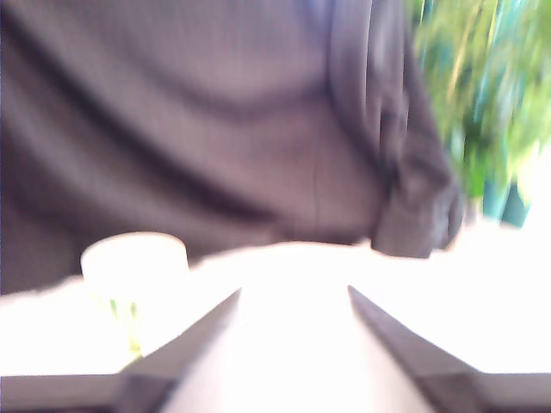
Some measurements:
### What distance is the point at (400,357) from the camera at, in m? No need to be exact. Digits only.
0.08

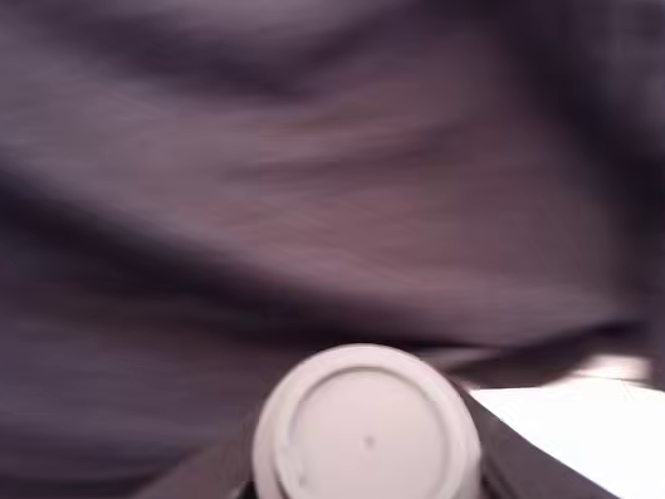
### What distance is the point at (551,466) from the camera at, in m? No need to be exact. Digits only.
0.09

